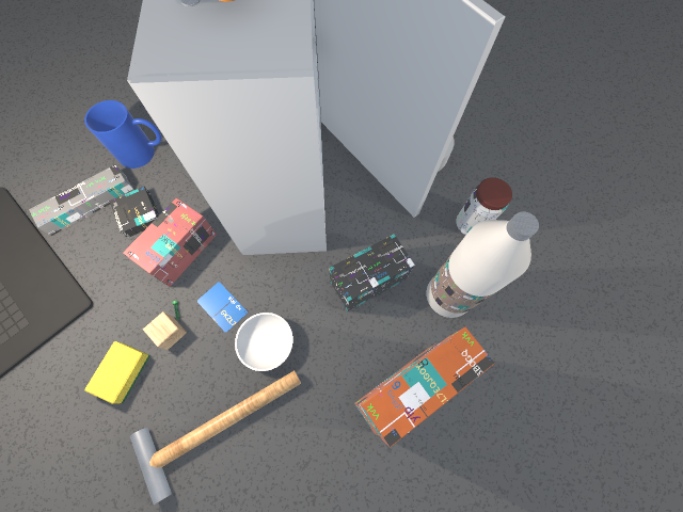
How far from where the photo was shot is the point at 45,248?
72.8 cm

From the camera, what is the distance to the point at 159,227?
0.668m

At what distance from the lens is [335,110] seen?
76.3 cm

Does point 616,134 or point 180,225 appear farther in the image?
point 616,134

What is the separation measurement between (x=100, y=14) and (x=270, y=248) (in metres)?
0.836

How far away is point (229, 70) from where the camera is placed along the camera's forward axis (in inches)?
13.56

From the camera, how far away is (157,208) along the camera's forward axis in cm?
77.5

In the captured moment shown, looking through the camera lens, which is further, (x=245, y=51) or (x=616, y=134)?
(x=616, y=134)

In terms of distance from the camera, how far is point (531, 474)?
1.992ft

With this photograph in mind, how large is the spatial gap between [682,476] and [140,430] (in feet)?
2.901

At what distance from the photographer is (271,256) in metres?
0.739

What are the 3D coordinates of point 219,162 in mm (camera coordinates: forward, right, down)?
(455, -149, -114)

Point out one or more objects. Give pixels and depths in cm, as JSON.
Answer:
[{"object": "hammer", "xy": [199, 435], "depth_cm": 60.0}, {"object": "box", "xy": [171, 242], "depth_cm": 65.8}]

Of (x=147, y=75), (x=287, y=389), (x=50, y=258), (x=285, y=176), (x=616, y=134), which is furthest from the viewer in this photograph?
(x=616, y=134)

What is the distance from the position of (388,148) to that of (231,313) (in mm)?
422

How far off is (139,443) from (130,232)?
38.7cm

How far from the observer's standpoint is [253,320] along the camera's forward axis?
26.48 inches

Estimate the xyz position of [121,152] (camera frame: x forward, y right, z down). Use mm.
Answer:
(757, -447, -211)
